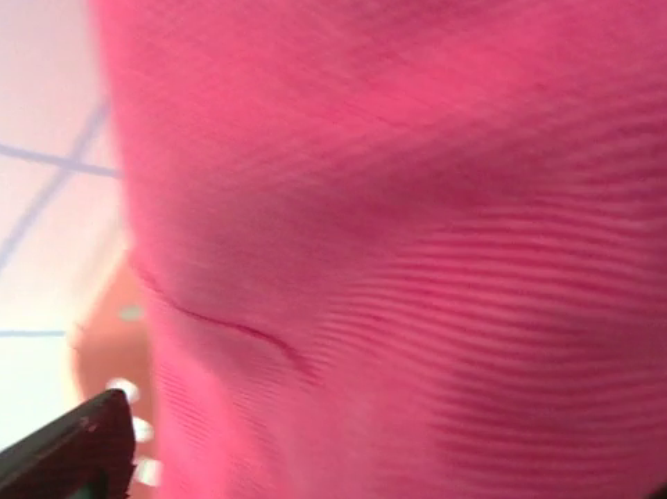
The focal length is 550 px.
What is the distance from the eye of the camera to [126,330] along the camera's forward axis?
7.56 inches

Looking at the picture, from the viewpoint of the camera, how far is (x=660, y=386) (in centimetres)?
6.9

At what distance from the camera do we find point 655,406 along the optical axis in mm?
69

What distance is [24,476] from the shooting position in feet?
0.234

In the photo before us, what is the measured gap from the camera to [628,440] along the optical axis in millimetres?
70

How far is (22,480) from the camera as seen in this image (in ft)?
0.234

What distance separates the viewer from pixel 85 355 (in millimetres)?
186

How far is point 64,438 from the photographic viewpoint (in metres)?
0.080

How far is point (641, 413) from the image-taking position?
0.227ft
